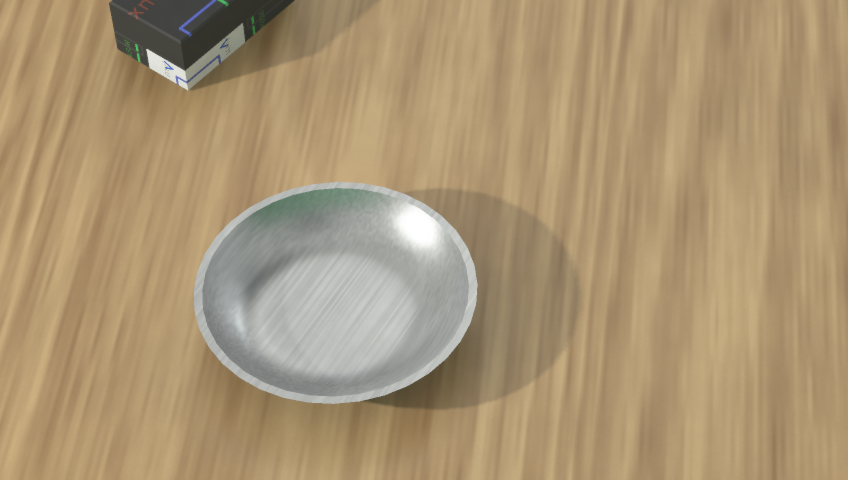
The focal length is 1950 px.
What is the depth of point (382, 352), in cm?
68.7
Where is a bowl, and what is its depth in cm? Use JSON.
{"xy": [335, 292], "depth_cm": 70.4}
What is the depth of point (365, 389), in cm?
66.9
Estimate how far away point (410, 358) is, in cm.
68.2
